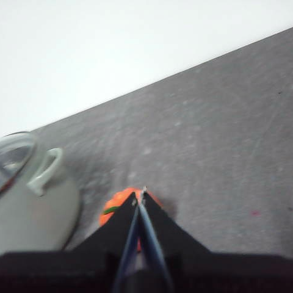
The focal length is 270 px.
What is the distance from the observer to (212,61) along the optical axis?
72.8cm

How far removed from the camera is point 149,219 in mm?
101

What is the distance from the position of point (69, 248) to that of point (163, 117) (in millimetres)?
322

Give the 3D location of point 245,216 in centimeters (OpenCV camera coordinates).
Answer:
(11.3, 8.0, 31.7)

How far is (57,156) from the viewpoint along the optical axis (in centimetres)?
37.0

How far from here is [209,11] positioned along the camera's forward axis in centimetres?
67.6

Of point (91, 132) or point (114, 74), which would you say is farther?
point (114, 74)

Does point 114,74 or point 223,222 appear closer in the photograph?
point 223,222

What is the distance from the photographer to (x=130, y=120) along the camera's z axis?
65.6 cm

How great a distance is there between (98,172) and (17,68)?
490mm

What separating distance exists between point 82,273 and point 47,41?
81.1 cm

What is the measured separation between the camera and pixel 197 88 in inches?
24.85

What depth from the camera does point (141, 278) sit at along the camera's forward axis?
0.074 metres

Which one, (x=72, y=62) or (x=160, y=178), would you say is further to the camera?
(x=72, y=62)

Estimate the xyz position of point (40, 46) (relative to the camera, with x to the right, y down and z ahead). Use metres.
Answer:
(-0.295, -0.280, 0.761)

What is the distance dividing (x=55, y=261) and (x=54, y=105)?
88.3cm

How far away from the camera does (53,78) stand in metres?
0.820

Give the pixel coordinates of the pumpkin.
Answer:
(111, 210)

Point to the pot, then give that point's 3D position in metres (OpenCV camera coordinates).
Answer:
[18, 213], at (-0.156, 0.082, 0.332)
